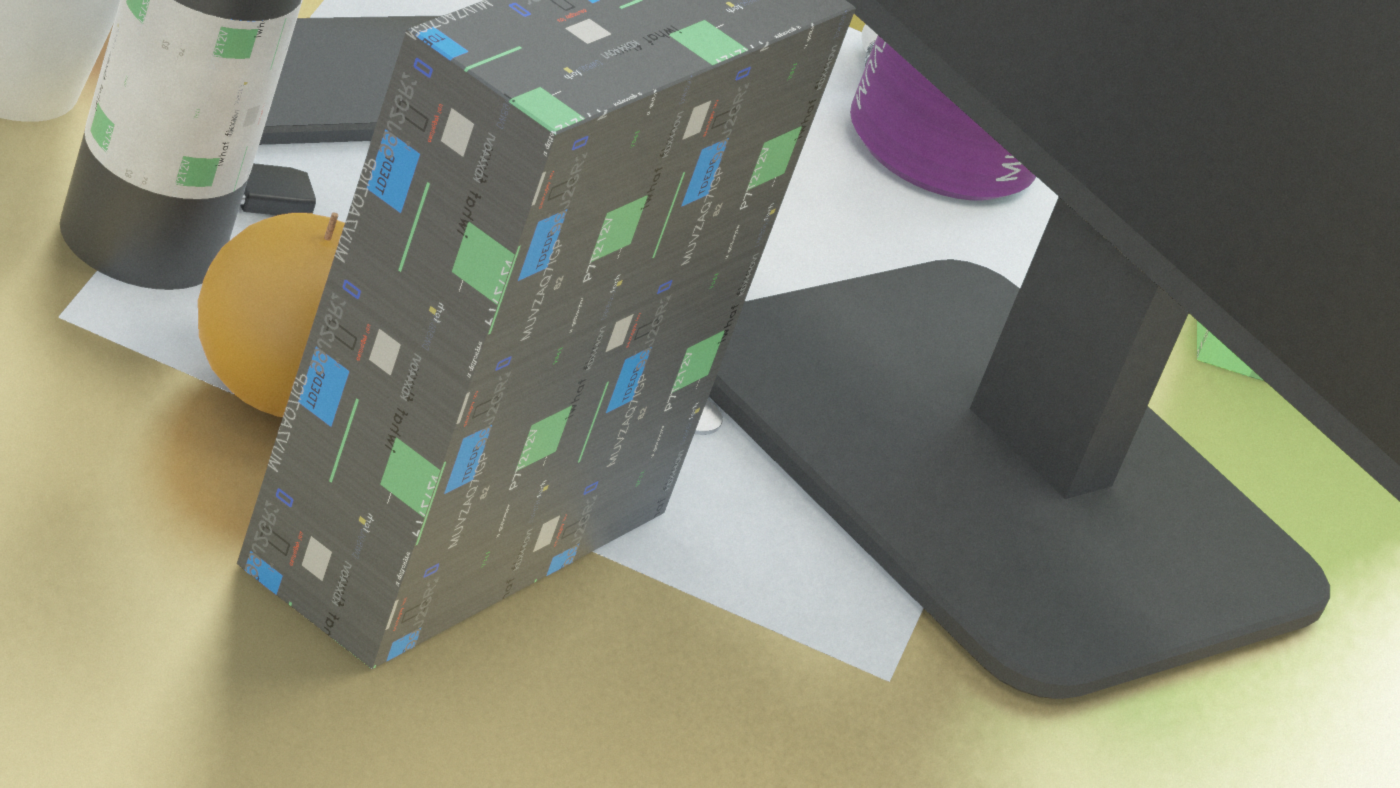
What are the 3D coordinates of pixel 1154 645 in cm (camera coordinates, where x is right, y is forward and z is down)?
(16.0, 167.7, 8.9)

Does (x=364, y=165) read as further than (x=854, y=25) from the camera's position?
No

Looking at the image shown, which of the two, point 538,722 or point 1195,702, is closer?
point 538,722

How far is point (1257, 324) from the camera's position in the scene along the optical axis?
5.368 feet

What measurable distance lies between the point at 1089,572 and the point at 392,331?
1.060 ft

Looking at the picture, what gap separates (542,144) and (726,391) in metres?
0.306

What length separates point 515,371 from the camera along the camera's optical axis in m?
1.504

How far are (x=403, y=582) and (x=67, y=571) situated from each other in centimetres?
11.0

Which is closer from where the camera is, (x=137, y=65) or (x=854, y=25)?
(x=137, y=65)

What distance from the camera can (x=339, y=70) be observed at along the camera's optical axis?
182.4cm

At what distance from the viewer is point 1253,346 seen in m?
1.640

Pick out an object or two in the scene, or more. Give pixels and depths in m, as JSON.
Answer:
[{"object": "box", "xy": [529, 299], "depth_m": 1.482}]

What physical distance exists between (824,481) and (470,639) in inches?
6.96

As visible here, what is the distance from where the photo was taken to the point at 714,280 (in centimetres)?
158.7

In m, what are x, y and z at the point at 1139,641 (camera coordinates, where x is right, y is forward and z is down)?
(0.155, 1.676, 0.087)

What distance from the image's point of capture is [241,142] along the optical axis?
5.448 ft

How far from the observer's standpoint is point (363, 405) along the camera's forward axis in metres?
1.514

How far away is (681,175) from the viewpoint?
1.519m
